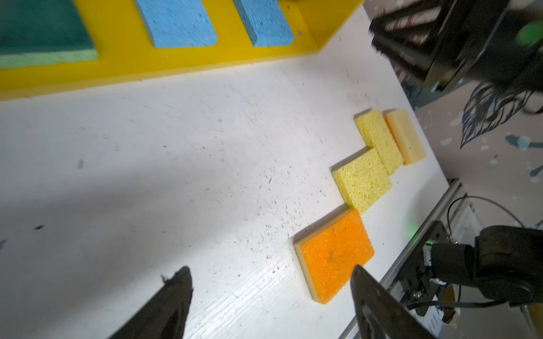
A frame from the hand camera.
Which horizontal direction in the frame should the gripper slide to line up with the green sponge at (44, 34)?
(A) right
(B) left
B
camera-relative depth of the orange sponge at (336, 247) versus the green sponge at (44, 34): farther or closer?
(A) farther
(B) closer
A
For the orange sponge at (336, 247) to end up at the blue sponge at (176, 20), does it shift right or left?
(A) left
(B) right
A
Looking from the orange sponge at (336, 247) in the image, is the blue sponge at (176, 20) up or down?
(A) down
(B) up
B
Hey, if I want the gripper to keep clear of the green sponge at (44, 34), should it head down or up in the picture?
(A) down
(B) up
A
